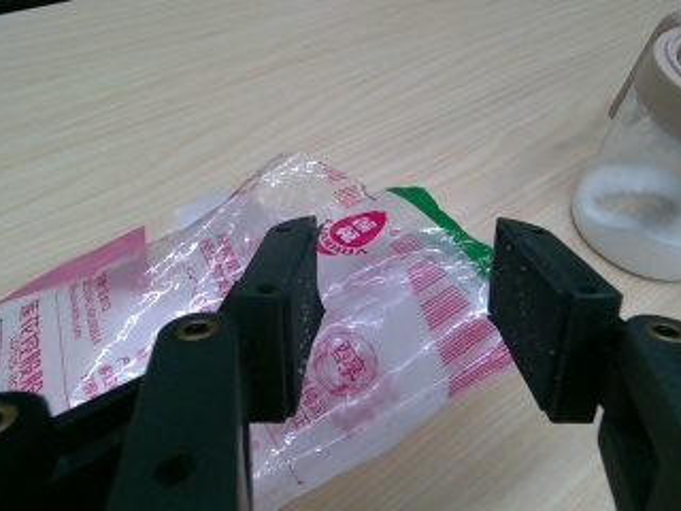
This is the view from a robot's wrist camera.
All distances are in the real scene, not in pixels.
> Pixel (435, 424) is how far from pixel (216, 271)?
10.2 centimeters.
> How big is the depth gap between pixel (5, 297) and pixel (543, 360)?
13.9 centimeters.
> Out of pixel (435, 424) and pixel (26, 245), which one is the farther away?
Pixel (26, 245).
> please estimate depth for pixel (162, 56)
34.9 centimeters.
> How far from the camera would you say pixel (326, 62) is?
34.4 centimeters.
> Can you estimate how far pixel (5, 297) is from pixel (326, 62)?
24.8 centimeters.
